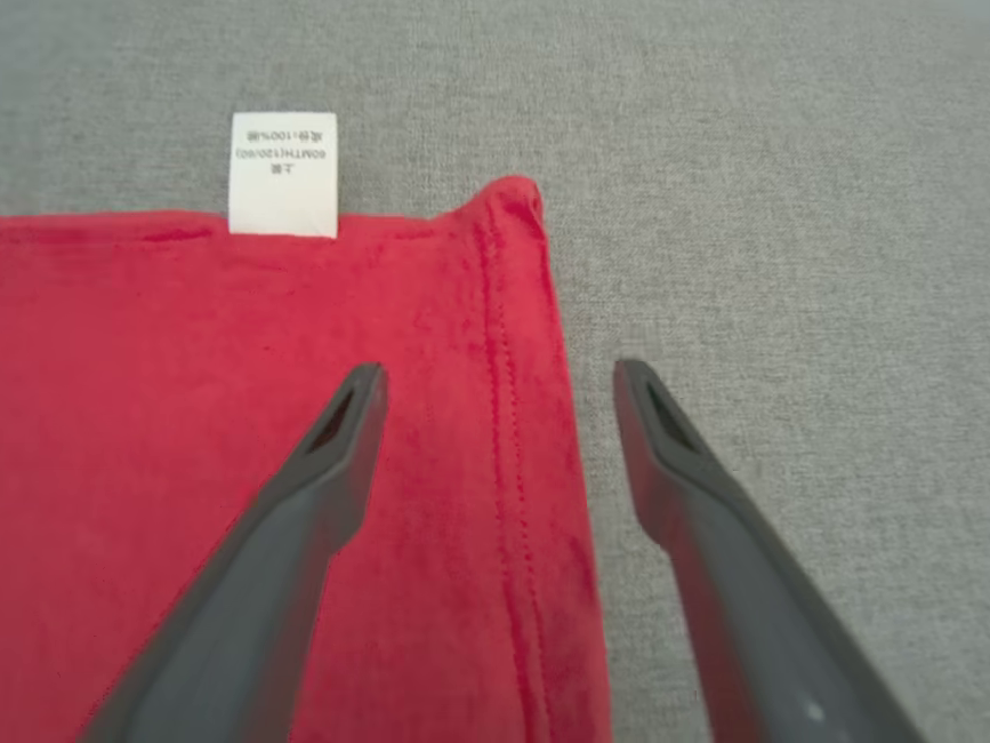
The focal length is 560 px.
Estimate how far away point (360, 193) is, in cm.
16.0
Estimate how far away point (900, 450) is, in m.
0.146
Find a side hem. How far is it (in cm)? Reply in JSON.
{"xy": [522, 438], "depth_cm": 12.9}
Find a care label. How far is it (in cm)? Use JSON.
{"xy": [283, 174], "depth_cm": 14.1}
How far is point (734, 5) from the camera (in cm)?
22.0
